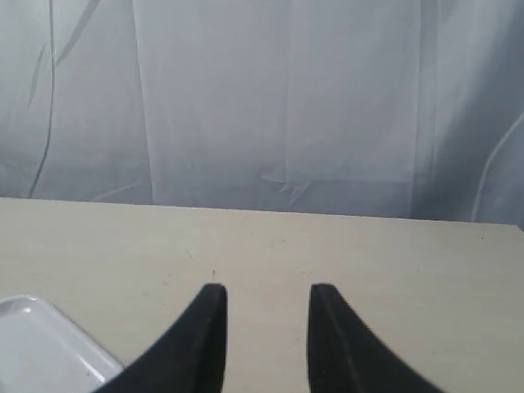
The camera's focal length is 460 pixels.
Side of the tray at (32, 358) with respect to the end effector: left or right?
Answer: left
wrist camera: gripper needs up or down to point at the tray at (32, 358)?
Answer: down
Is the tray at (32, 358) beyond where the jaws end up after a 60 centimetres advance along their pointing direction? Answer yes or no.
Answer: no
